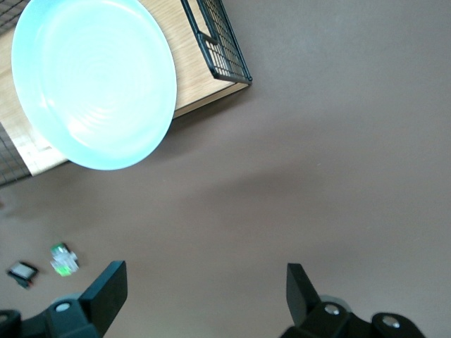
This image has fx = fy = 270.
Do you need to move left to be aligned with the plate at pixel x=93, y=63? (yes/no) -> yes
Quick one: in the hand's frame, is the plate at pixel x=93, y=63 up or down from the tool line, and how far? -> 15.9 centimeters up
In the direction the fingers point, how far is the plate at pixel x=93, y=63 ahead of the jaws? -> 14.6 centimeters
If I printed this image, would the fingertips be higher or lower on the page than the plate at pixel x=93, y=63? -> lower
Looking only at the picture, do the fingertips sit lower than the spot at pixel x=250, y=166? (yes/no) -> yes
